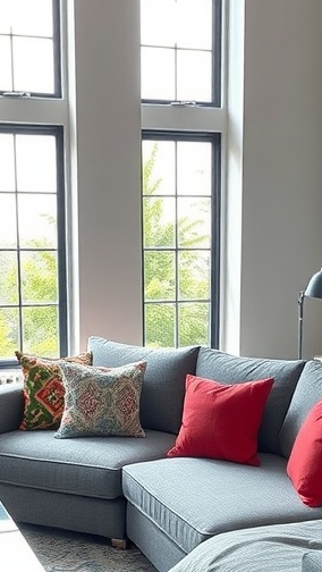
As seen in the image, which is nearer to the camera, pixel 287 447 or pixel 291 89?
pixel 287 447

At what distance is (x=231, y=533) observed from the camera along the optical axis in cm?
308

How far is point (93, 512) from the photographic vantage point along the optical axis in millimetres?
4044

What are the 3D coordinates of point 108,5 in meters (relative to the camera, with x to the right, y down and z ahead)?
(-0.27, -1.44, 5.14)

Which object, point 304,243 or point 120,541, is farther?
point 304,243

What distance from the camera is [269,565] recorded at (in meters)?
2.77

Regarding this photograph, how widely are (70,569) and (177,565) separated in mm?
895

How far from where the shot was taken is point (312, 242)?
5558 millimetres

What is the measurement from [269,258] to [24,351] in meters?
1.47

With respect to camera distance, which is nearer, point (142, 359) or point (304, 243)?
point (142, 359)

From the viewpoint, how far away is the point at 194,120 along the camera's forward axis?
5.44m

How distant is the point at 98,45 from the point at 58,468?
2.28 meters

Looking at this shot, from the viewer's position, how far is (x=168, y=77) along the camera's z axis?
5.46 m

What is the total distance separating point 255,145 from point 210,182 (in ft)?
1.15

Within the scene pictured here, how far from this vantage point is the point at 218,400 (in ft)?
13.1

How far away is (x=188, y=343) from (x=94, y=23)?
1813 millimetres

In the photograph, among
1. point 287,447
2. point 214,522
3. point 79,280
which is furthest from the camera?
point 79,280

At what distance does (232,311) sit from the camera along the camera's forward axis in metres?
5.51

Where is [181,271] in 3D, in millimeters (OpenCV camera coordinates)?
(121, -79, 5539)

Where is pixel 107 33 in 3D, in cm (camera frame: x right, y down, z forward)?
(-27, -130, 515)

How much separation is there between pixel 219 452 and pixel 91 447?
1.95 ft

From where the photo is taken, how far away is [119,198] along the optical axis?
5227 millimetres

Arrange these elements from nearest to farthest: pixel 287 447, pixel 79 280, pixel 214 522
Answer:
1. pixel 214 522
2. pixel 287 447
3. pixel 79 280
